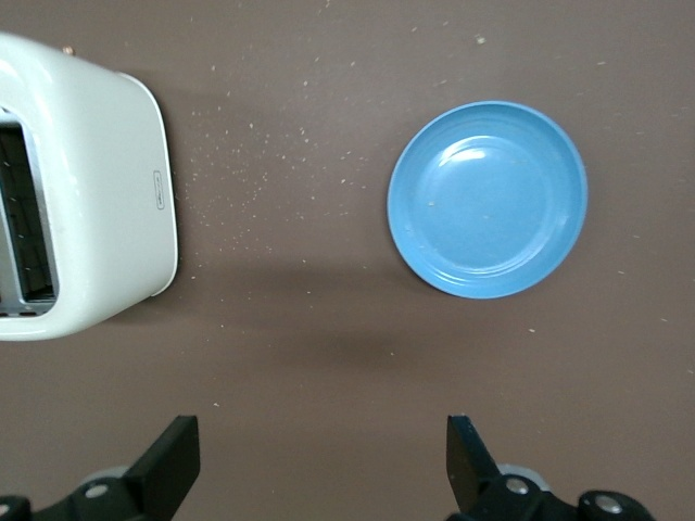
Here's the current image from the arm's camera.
### By how much should the gripper move forward to bring its tips level with the toaster?
Approx. 15.2 cm

### Is the toaster on the gripper's right or left side?
Left

### In image terms, is the blue plate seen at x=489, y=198 left of the end effector? Write 1 for yes and 0 for no.
0

### How far in the gripper's pointing direction does the blue plate lie beyond the fingertips?
Approx. 28.5 cm

